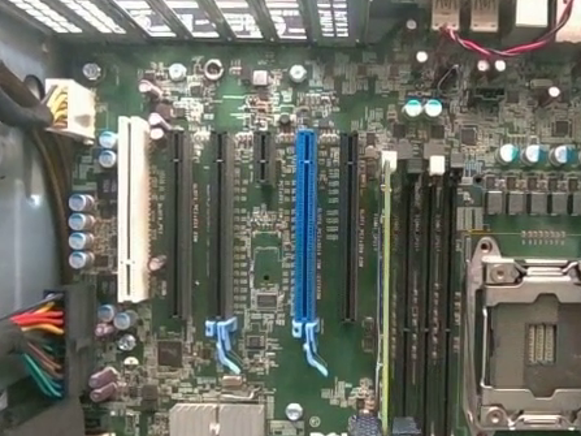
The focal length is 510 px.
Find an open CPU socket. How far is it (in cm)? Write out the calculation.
Location: (542, 341)
Edge pixels: (544, 259), (544, 430)
Span in pixels = 430 - 259 = 171 px
Actual span ≈ 8.4 cm
Depth = focal length · actual span / span in pixels = 510 · 8.4 / 171 = 25.1 cm
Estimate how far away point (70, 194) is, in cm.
25.0
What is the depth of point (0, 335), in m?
0.195
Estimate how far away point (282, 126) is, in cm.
25.1
